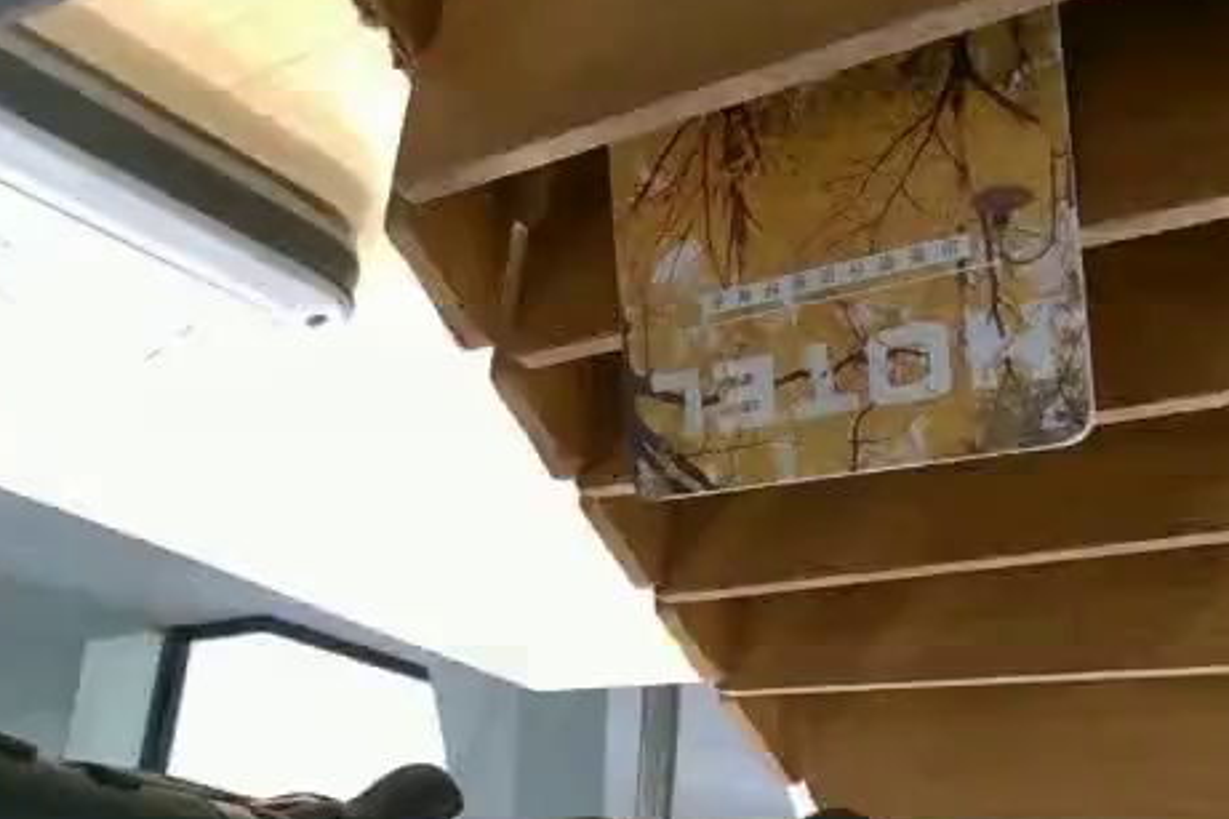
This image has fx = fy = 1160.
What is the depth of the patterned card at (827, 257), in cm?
13.2
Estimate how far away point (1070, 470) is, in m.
0.152
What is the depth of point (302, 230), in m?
0.268
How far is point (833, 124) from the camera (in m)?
0.127
